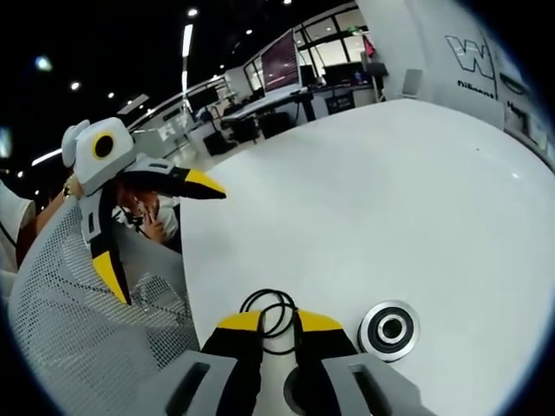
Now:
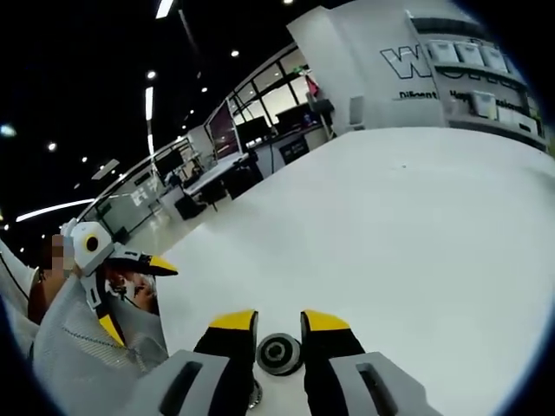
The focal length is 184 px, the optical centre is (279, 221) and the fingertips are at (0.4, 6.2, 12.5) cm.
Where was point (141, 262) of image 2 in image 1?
[172, 176]
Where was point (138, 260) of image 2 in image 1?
[168, 174]
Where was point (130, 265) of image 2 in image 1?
[154, 182]
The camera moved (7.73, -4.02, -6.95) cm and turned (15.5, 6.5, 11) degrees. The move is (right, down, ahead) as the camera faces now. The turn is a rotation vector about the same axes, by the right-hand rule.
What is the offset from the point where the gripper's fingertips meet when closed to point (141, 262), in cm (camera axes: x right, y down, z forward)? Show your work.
In image 1: (172, 176)
Lens distortion: too large to triangulate
Depth ≈ 22.0 cm
Right of the camera ≈ -21.3 cm
Down from the camera ≈ 6.3 cm
From the fingertips = (right, down, depth) − fingertips = (-21.3, 6.3, 22.0) − (0.4, 6.2, 12.5) = (-21.7, 0.1, 9.5) cm
Would the fingertips close on that exact spot? no
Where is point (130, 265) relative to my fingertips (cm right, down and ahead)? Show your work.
In image 1: (154, 182)
Lens distortion: too large to triangulate
Depth ≈ 21.4 cm
Right of the camera ≈ -23.7 cm
Down from the camera ≈ 7.1 cm
From the fingertips = (right, down, depth) − fingertips = (-23.7, 7.1, 21.4) − (0.4, 6.2, 12.5) = (-24.1, 0.9, 8.9) cm
Would the fingertips close on that exact spot? no
